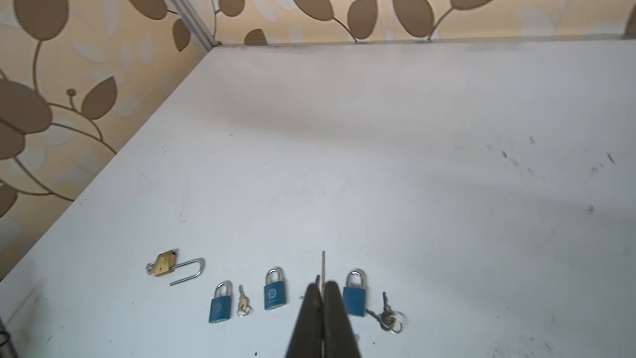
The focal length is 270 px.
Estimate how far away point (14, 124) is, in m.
0.55
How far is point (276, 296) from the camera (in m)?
0.32
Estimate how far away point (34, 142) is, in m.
0.58
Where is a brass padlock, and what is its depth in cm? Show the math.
Position in the image: (164, 264)
Opposite edges: (151, 274), (201, 258)
Apparent span = √((201 - 151)² + (274 - 258)²) = 52 px
Actual span ≈ 7.6 cm
Depth = focal length × actual span / apparent span = 270 × 7.6 / 52 = 39.5 cm
